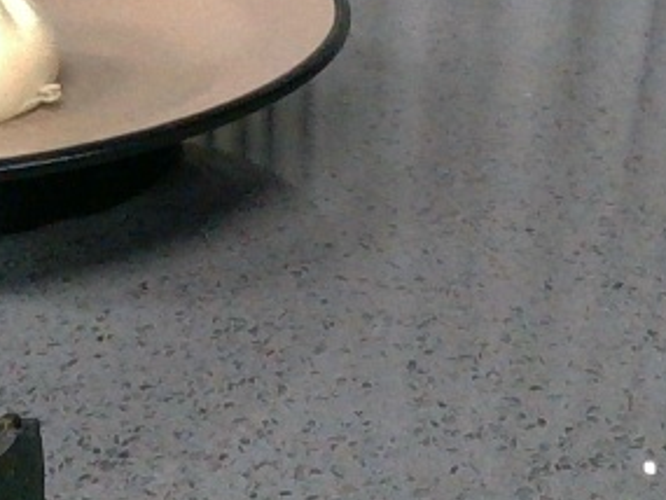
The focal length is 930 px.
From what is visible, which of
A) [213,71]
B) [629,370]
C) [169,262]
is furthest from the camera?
[213,71]

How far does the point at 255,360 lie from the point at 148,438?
34 mm

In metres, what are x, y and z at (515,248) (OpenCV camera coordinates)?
(0.052, 0.000, 0.265)

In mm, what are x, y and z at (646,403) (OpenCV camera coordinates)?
(70, 34, 208)

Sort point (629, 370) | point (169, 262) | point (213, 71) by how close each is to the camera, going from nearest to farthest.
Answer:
point (629, 370)
point (169, 262)
point (213, 71)

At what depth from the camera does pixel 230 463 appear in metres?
0.189

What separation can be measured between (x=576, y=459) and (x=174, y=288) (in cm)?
11.0

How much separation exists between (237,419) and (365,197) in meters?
0.109

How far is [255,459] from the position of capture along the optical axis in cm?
19.0

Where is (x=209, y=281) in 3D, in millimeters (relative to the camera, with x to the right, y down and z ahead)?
(-33, 8, 246)

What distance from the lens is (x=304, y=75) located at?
0.250m

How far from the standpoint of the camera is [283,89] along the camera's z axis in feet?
0.799

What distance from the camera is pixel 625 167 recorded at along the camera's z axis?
313mm

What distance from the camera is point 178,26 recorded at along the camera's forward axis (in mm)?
336

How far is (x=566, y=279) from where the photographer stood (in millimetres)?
251

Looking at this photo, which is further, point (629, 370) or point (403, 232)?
point (403, 232)

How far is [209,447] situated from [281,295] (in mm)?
58

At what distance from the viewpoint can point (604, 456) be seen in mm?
193

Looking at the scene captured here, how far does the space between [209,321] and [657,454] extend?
4.25 inches

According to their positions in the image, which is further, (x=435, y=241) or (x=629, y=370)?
(x=435, y=241)

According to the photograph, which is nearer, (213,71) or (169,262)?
(169,262)

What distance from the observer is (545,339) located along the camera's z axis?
0.228 meters

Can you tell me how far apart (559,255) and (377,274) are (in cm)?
5.3
